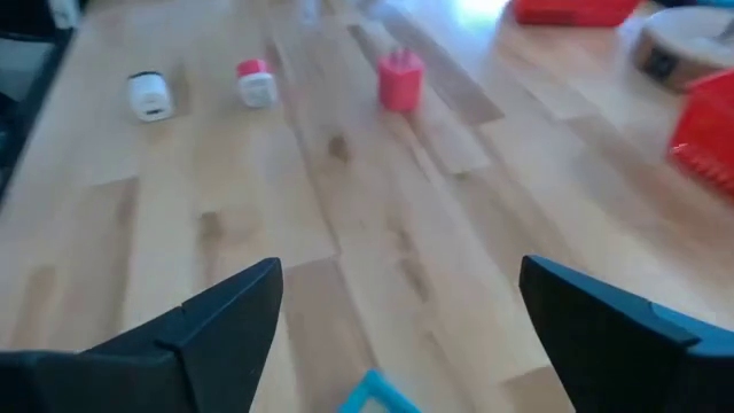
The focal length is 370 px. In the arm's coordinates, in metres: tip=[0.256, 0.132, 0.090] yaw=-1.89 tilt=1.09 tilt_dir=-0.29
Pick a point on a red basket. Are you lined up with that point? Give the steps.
Red basket: pixel (702, 143)
Going straight down, the gripper lands at: (408, 382)
Error right in the picture ≈ 0.223 m
Error up in the picture ≈ 0.155 m
Picture right, in the arm's axes = (cos(yaw), sin(yaw)) = (cos(-1.89), sin(-1.89)) = (-0.314, -0.949)
Picture up, in the arm's axes = (-sin(yaw), cos(yaw)) = (0.949, -0.314)
Move = error right × picture right + error up × picture up = 0.223 × (-0.314, -0.949) + 0.155 × (0.949, -0.314) = (0.077, -0.260) m
Target = tip + move = (0.256, 0.132) + (0.077, -0.260) = (0.333, -0.128) m
Distance to move = √(0.077² + (-0.260)²) = 0.271 m
Lined up (within 0.02 m)? 0.271 ≥ 0.02, so no
